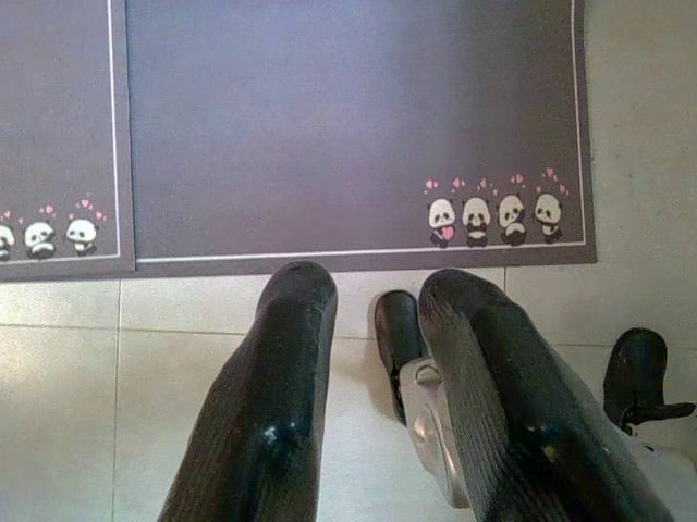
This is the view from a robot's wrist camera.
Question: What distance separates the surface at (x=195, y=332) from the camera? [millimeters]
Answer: The surface at (x=195, y=332) sits 666 mm from the camera.

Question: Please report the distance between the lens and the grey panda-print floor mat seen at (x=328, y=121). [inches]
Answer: The camera sees the grey panda-print floor mat seen at (x=328, y=121) at a depth of 25.4 in.

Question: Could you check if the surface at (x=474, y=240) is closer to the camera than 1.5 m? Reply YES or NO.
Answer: YES.

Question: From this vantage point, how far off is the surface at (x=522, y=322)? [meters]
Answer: Relative to the camera, the surface at (x=522, y=322) sits at a depth of 0.073 m.

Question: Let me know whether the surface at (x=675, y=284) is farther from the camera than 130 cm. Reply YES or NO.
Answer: NO.

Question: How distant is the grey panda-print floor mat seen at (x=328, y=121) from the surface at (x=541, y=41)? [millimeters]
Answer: The grey panda-print floor mat seen at (x=328, y=121) lies at a distance from the surface at (x=541, y=41) of about 327 mm.

